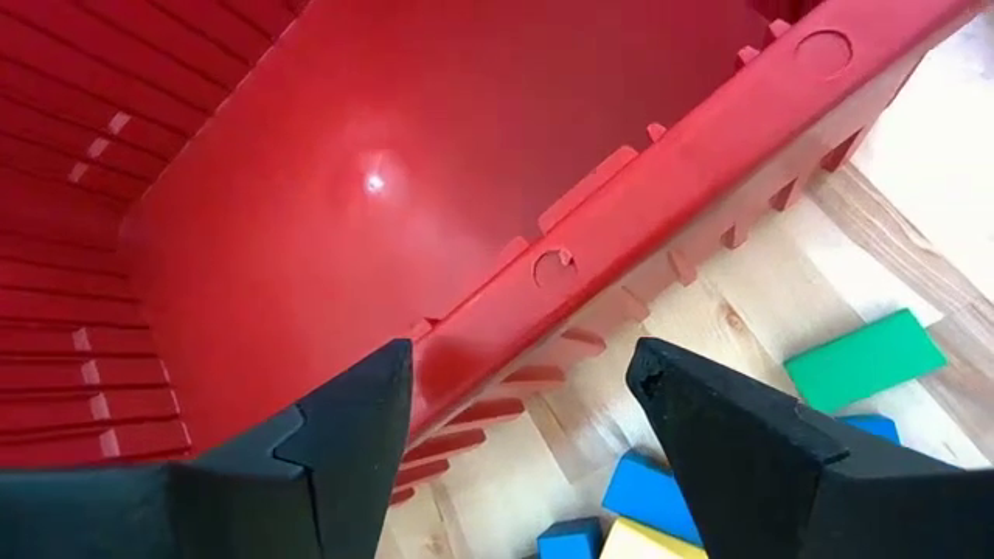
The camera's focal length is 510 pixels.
Is the left half of the image free of the green block at pixel (881, 356)?
Answer:
yes
If each half of the frame held a separate inventory, which half's inventory, right or left, would be missing the green block at pixel (881, 356)?
Answer:
left
